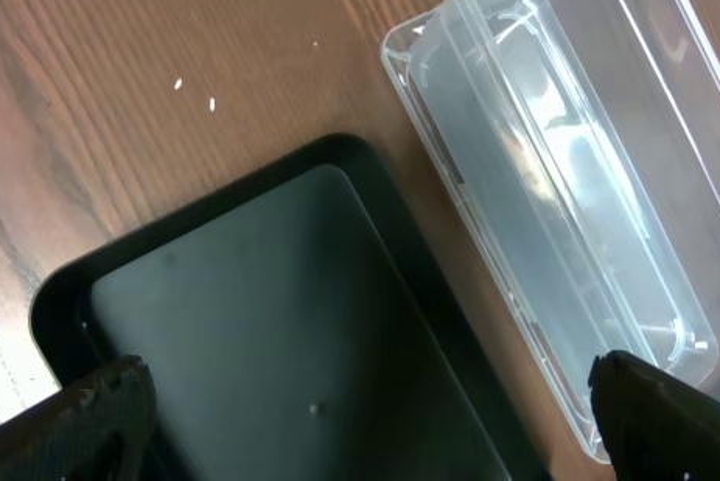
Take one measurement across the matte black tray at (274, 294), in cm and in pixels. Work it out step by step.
Real size ≈ 18.9 cm
Opposite edges: (149, 452), (452, 295)
Apparent size = √((452 - 149)² + (452 - 295)²) = 341 px
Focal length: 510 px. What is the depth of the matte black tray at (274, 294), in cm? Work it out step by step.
Distance from the camera = focal length × real size / apparent size = 510 × 18.9 / 341 = 28.3 cm
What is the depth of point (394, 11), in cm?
34.1
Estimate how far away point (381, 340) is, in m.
0.309
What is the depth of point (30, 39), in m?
0.271
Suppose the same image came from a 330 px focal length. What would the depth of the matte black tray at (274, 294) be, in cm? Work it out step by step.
Distance from the camera = focal length × real size / apparent size = 330 × 18.9 / 341 = 18.3 cm
